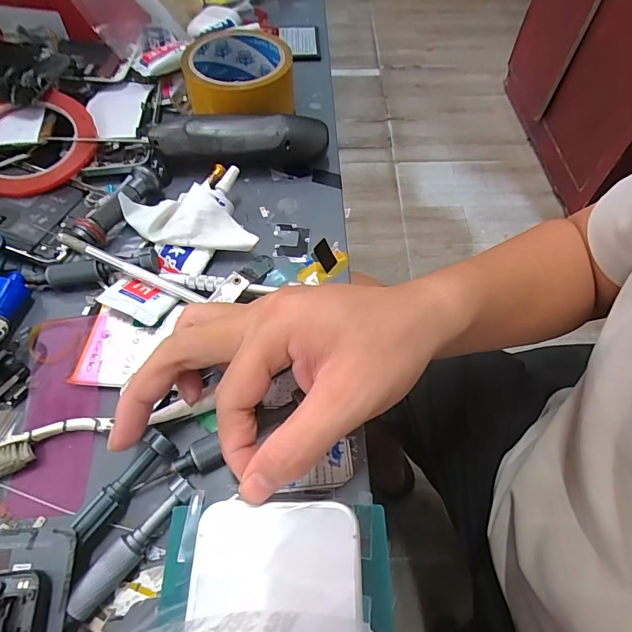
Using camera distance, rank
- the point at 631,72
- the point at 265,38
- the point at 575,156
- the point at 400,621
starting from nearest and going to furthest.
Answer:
the point at 265,38, the point at 400,621, the point at 631,72, the point at 575,156

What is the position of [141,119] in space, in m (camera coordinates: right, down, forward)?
(-0.156, -0.175, 0.370)

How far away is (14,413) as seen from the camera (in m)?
0.25

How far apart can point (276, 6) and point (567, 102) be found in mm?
1098

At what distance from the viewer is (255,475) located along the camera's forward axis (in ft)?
0.64

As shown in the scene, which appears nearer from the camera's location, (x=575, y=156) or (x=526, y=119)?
(x=575, y=156)

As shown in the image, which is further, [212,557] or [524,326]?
[524,326]

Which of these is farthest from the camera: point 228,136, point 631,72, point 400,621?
point 631,72

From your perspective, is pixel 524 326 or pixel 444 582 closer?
pixel 524 326

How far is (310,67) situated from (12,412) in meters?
0.41

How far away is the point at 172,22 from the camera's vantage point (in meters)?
0.44

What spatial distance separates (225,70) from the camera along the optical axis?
0.41m

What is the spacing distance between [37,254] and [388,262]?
1.00 meters

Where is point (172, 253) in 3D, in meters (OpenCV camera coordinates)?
(-0.104, -0.046, 0.302)

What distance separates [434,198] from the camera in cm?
135.7

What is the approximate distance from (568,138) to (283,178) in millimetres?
1232

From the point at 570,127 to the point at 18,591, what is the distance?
1519 mm

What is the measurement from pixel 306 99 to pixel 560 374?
1.364ft

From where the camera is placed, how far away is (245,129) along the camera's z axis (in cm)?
33.6

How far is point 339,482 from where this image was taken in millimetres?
233

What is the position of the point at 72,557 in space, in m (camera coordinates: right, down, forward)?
(-0.116, 0.114, 0.197)

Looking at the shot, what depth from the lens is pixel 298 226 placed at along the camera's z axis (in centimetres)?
32.7

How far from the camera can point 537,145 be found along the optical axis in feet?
4.73
